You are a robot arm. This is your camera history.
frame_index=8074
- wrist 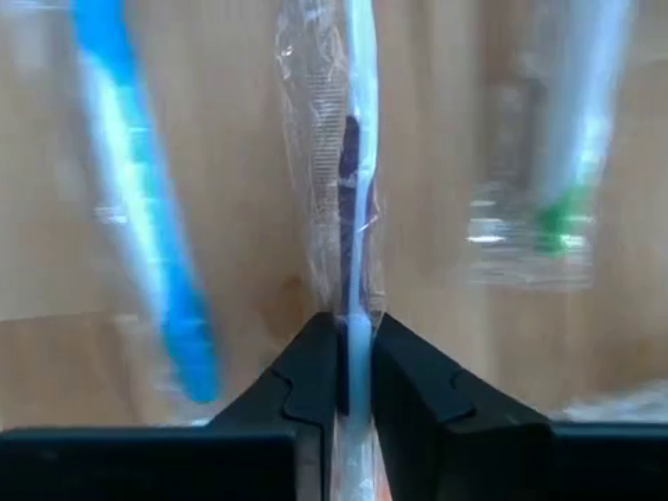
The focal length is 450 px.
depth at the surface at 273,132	100 millimetres
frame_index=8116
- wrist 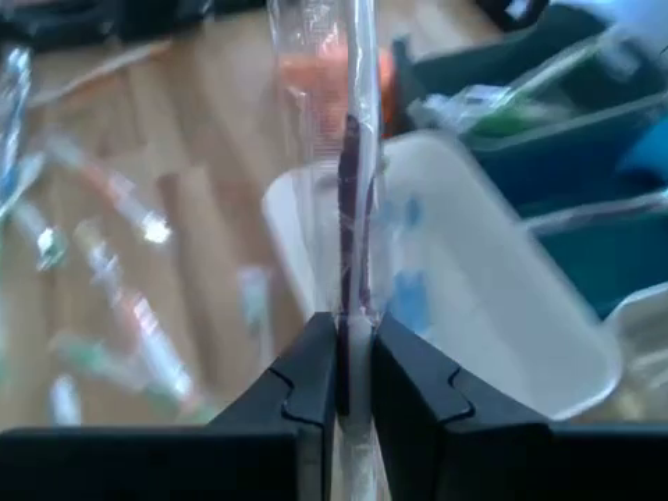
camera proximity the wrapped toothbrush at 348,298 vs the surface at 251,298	The wrapped toothbrush at 348,298
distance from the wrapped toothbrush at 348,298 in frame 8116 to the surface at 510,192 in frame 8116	307 millimetres
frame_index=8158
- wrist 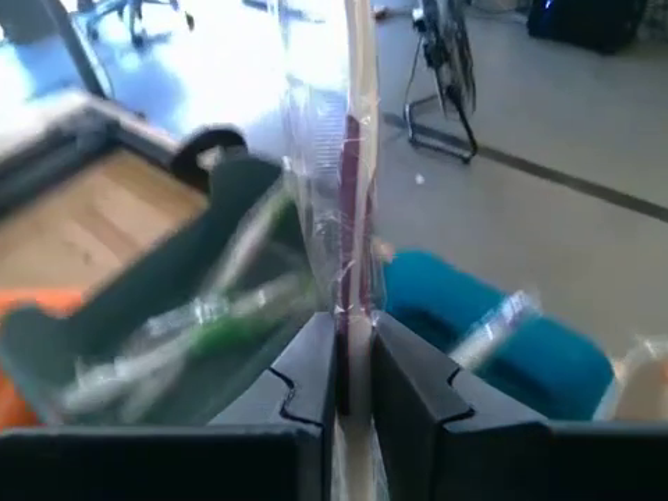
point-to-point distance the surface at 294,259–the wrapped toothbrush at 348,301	259 millimetres
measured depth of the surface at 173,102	2260 millimetres
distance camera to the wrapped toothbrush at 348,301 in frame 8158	94 millimetres
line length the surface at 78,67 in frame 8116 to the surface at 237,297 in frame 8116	330 millimetres
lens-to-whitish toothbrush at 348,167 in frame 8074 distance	97 millimetres
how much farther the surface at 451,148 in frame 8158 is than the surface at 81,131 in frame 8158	1319 millimetres
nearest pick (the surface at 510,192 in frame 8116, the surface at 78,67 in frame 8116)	The surface at 510,192 in frame 8116
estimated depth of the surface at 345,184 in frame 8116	93 millimetres
